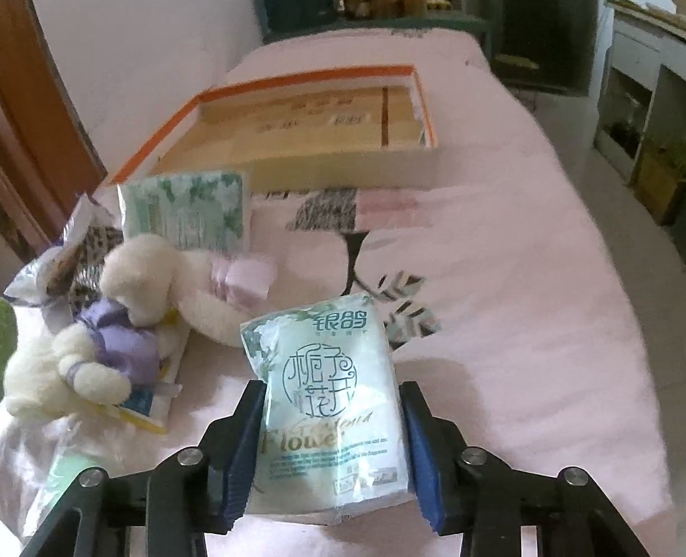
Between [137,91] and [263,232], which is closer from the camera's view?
[263,232]

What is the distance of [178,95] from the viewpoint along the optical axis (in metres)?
0.546

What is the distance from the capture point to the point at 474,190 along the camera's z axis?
244 mm

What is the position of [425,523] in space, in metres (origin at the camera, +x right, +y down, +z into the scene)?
(0.033, 0.096, 0.110)

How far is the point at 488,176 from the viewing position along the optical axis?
25.5 centimetres

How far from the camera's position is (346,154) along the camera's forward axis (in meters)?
0.239

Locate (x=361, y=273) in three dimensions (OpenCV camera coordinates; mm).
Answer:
(11, -3, 203)

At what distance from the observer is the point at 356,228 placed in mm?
229

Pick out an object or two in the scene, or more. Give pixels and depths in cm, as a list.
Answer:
- tissue pack (328, 398): 10.4 cm
- orange-rimmed box (286, 82): 40.1 cm

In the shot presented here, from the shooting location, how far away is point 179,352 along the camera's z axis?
16.9 cm

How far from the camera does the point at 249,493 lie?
77 mm

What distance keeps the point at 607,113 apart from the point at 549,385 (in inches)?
67.22

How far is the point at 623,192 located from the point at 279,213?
1.457 metres

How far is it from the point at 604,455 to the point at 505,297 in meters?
0.102

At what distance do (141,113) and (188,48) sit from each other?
24.9 cm

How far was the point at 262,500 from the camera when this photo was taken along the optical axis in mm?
84

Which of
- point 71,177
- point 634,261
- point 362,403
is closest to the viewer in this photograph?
point 362,403

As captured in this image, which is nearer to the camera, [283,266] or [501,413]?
[501,413]
